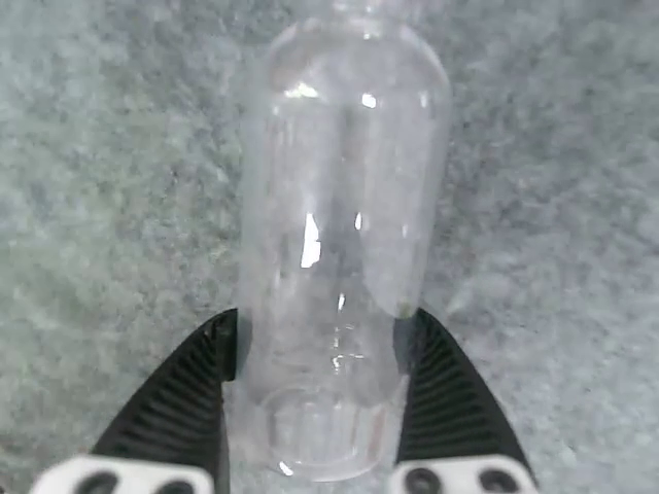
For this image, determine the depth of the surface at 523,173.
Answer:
13.2 centimeters.
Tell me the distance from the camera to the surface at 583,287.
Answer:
14.7 centimeters.
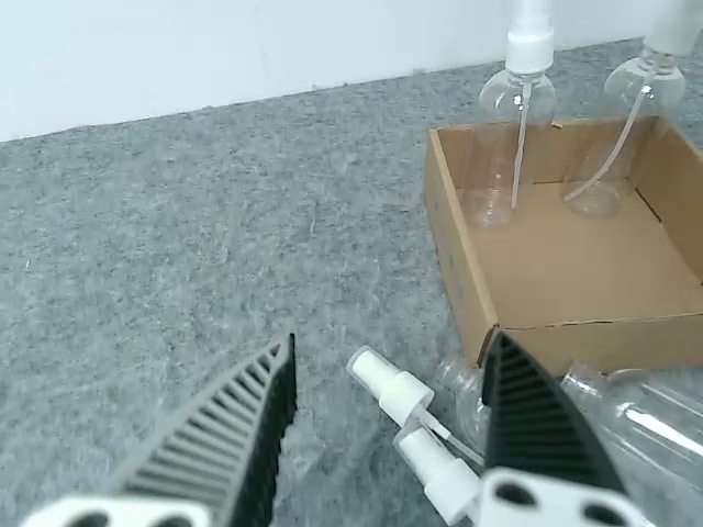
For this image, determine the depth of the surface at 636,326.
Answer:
21.9 centimeters.
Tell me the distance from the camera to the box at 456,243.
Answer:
26.0 centimeters.
